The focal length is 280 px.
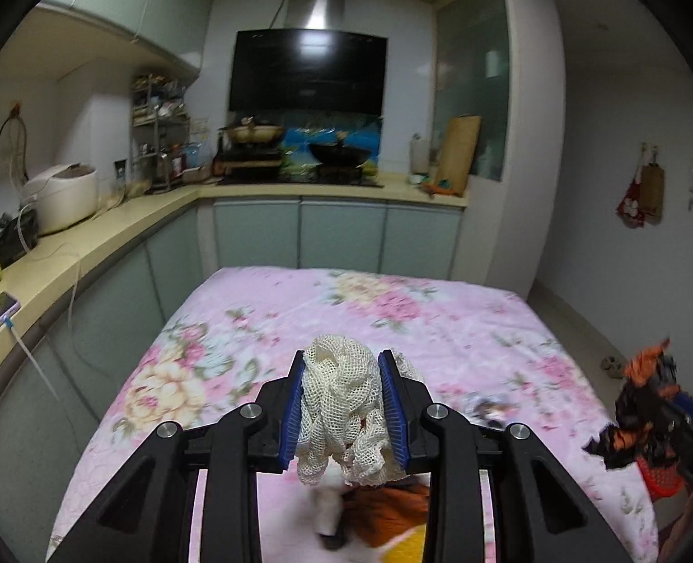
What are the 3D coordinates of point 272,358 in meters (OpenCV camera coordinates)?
(-0.092, 0.096, 0.331)

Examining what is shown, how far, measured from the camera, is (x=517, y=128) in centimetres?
78.8

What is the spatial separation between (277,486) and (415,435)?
197 millimetres

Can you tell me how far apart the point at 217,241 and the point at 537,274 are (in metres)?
2.616

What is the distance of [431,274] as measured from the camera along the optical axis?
134.0cm

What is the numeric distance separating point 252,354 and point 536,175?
1170mm

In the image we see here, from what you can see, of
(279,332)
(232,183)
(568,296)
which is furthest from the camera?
(568,296)

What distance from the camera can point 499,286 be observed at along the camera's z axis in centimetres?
109.8

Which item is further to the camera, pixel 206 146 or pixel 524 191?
pixel 206 146

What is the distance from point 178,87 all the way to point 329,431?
5.674 feet

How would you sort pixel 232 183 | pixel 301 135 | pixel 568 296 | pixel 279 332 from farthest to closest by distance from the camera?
pixel 568 296 > pixel 301 135 > pixel 232 183 > pixel 279 332

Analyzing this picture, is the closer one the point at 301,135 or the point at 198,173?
the point at 198,173

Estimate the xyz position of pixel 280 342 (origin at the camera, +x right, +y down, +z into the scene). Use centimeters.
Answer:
(-8.7, 8.1, 35.8)

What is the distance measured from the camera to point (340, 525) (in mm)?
145

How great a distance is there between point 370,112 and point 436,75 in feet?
1.796

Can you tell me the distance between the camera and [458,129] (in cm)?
114.8

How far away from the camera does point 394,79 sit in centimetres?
133.7

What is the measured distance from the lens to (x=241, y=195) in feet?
3.411

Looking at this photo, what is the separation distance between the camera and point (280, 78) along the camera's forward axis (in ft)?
3.847

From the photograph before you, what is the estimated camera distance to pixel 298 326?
1.292ft

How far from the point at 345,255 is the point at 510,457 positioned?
1.183 meters

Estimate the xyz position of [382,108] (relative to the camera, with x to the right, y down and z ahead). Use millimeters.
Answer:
(204, -972, 1336)
